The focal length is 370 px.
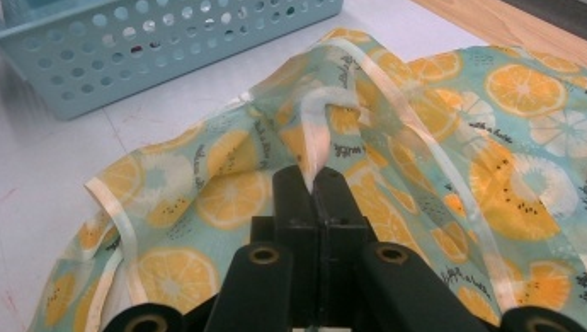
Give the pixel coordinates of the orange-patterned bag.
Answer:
(438,142)

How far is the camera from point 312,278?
8.2 cm

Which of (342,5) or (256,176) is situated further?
(342,5)

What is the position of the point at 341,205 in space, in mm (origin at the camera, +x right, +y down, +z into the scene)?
(11, 9, 90)

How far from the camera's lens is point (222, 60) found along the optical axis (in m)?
0.322

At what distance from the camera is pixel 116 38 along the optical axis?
0.842 ft

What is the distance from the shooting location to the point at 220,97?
0.295m

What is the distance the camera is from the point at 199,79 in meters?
0.309

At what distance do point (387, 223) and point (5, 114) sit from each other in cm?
30.6

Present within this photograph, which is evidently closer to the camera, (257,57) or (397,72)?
(397,72)

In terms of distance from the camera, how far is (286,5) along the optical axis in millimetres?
318

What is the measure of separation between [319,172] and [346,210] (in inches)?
1.27

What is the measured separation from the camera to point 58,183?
0.246 m

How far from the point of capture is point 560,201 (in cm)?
22.4

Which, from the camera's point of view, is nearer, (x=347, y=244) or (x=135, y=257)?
(x=347, y=244)

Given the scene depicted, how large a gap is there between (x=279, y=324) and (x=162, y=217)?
0.168 metres

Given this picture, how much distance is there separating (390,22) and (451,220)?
225 millimetres

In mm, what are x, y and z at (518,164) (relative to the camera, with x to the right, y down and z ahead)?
(140, -1, 238)
